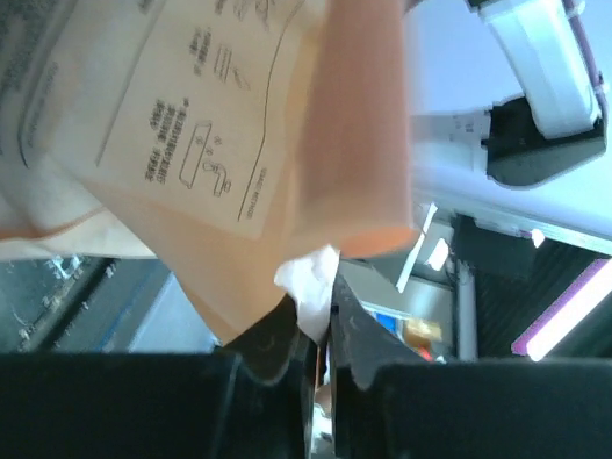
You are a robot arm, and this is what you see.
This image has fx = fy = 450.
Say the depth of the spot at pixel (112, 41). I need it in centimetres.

15.6 centimetres

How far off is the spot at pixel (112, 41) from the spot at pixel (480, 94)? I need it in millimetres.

793 millimetres

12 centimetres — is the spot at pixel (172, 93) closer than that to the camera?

nope

